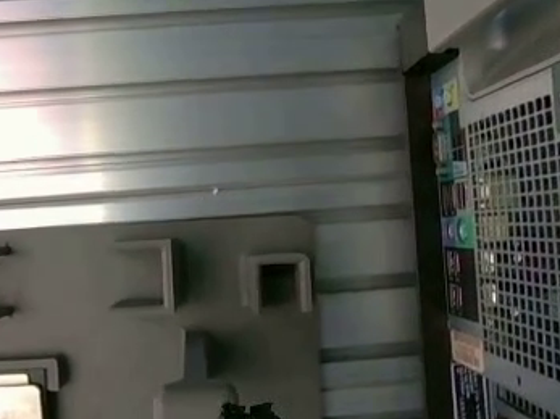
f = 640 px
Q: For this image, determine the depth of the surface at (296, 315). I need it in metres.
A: 0.36 m.
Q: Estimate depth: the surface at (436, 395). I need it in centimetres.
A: 36 cm.
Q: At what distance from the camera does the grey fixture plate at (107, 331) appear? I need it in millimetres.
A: 348 mm.
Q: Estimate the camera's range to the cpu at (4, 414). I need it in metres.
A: 0.32 m.
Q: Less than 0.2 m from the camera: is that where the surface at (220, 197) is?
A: No.
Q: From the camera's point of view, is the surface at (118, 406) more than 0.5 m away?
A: No.
